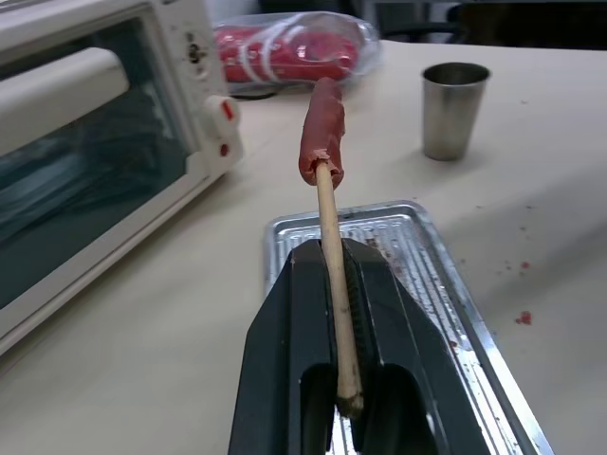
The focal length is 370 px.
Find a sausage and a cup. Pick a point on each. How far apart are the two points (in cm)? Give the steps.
Sausage: pixel (323, 132), depth ≈ 13.1 cm
Cup: pixel (441, 85), depth ≈ 33.8 cm
Difference in the image plane ≈ 15.6 cm
Depth difference = 33.8 − 13.1 = 20.7 cm
Total distance = √(difference in the image plane² + depth difference²) = √(15.6² + 20.7²) = 25.9 cm
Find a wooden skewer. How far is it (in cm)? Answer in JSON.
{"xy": [351, 402], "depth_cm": 6.3}
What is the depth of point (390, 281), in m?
0.072
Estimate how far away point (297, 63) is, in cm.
50.9
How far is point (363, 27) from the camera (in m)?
0.565
